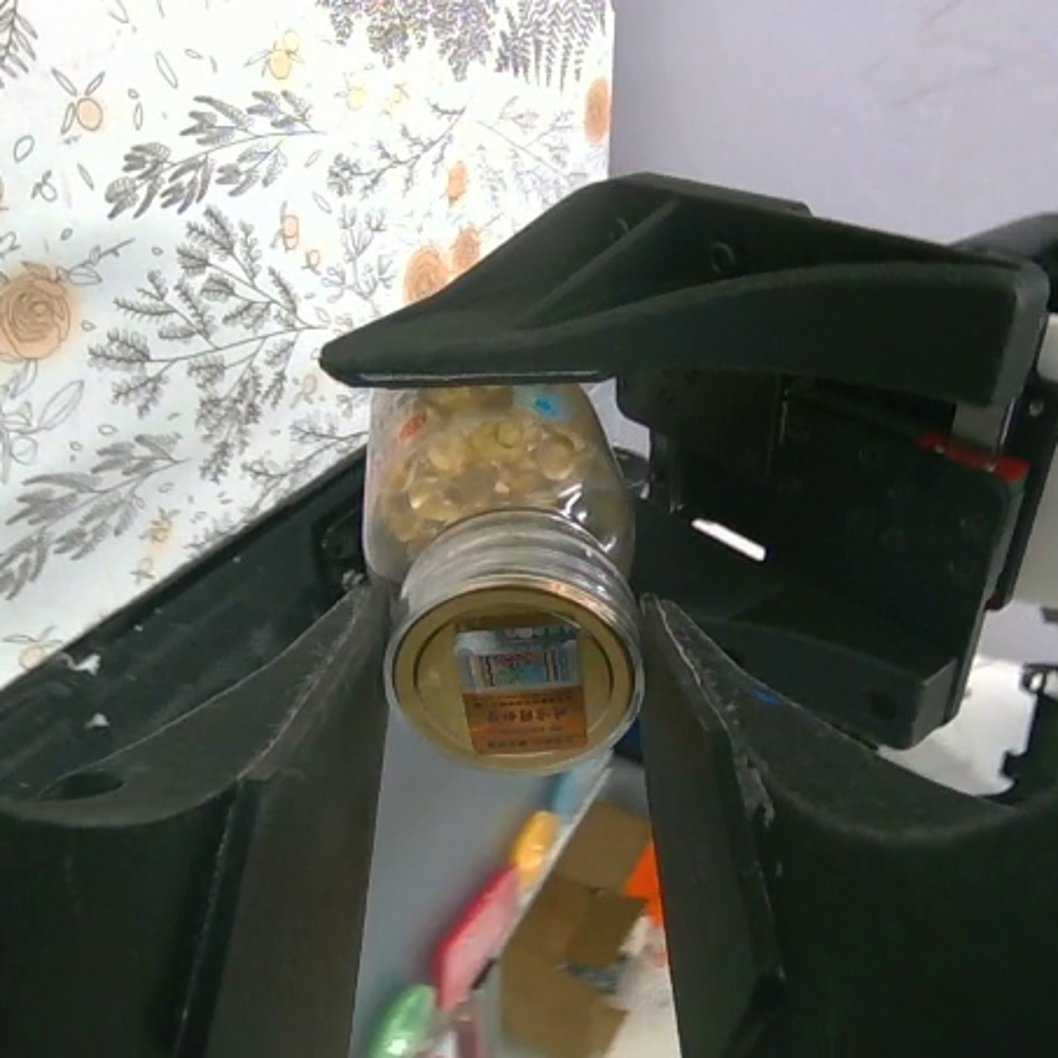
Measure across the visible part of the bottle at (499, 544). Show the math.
Physical size ≈ 6.8 cm
Edges: (490, 389), (513, 769)
Size in the image = √((513 - 490)² + (769 - 389)²) = 381 px
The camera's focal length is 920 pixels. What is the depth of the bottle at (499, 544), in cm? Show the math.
Distance from the camera = focal length × physical size / size in the image = 920 × 6.8 / 381 = 16.4 cm
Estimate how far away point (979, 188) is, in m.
0.574
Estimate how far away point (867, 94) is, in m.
0.577
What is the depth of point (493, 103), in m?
0.483
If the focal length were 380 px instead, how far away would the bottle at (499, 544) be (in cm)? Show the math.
Distance from the camera = focal length × physical size / size in the image = 380 × 6.8 / 381 = 6.8 cm
